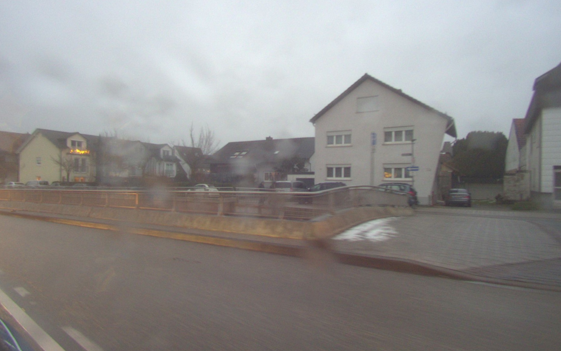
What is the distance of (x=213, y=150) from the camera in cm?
2403

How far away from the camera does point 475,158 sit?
155 feet

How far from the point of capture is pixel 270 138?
2016 inches

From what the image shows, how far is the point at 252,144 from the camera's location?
164 ft

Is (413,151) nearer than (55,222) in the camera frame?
No

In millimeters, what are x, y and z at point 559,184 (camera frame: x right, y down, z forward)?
(17649, 560, 21175)

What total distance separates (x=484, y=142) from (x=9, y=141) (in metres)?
79.9

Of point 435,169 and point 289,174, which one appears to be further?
point 289,174

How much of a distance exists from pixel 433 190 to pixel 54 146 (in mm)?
51161

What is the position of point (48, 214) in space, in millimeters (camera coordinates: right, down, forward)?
(-10109, 1648, 13514)

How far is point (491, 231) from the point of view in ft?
25.0

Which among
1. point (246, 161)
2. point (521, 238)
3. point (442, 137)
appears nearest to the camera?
point (521, 238)

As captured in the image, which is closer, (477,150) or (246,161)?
(246,161)

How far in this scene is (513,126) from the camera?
42882 mm

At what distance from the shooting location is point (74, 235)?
8.83m

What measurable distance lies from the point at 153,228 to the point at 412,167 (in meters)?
18.7

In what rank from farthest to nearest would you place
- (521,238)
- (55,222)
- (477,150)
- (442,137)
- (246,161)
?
(477,150), (246,161), (442,137), (55,222), (521,238)

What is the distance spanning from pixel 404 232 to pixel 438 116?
19146 millimetres

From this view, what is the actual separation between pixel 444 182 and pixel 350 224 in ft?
113

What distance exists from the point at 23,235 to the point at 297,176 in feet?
89.2

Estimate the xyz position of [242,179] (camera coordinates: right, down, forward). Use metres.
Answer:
(-5.32, 0.53, 44.03)

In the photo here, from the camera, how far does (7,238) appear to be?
8458 millimetres

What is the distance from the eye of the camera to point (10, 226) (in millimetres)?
10719
